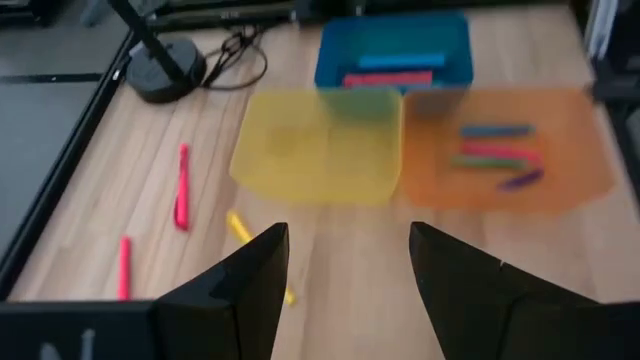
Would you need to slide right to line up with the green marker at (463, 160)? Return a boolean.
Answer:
true
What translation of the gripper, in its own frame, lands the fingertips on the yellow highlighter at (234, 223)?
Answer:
left by 11.8 centimetres, down by 12.4 centimetres, forward by 25.5 centimetres
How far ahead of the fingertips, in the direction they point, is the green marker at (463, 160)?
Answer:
27.7 centimetres
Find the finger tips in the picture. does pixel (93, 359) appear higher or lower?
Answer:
lower
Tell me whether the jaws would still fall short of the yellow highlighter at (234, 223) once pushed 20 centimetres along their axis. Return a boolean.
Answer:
true
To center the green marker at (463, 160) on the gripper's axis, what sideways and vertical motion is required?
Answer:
right by 15.8 centimetres, down by 5.1 centimetres
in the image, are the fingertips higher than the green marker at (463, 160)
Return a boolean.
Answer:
false
